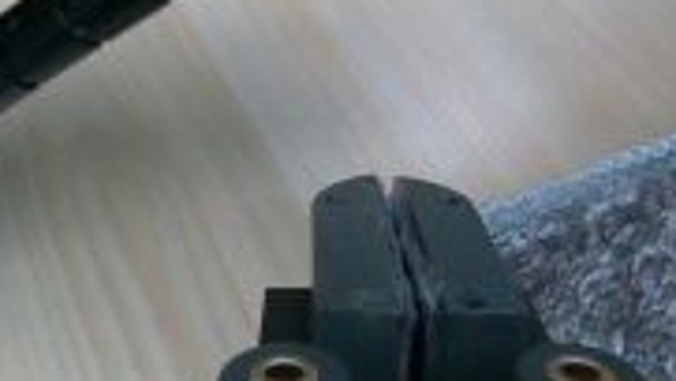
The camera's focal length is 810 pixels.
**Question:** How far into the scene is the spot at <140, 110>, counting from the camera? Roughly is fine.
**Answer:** around 196 millimetres

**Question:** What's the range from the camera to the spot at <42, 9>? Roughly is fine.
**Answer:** around 134 millimetres

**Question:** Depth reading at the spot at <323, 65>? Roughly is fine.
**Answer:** around 207 millimetres

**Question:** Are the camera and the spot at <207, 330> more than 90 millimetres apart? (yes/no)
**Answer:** yes

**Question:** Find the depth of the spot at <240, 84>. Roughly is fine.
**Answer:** around 202 millimetres

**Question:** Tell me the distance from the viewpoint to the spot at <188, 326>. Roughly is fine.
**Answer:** around 165 millimetres

